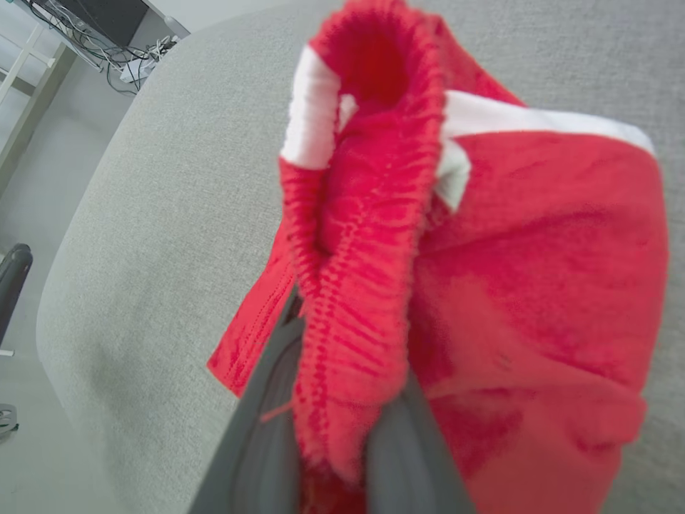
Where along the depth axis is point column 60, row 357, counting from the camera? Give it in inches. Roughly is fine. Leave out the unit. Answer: 14
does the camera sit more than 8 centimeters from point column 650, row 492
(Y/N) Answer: Y.
